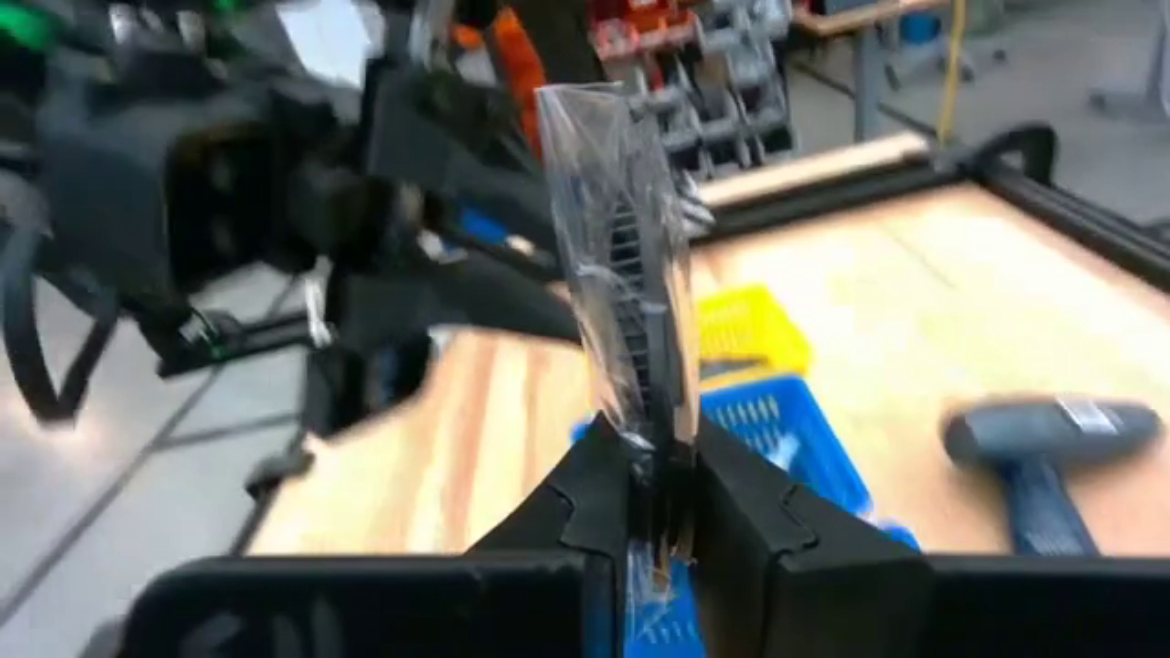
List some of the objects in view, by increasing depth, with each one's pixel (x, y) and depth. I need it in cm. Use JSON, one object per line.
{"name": "blue plastic basket", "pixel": [761, 413], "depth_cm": 39.0}
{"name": "yellow plastic container", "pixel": [748, 328], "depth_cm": 49.4}

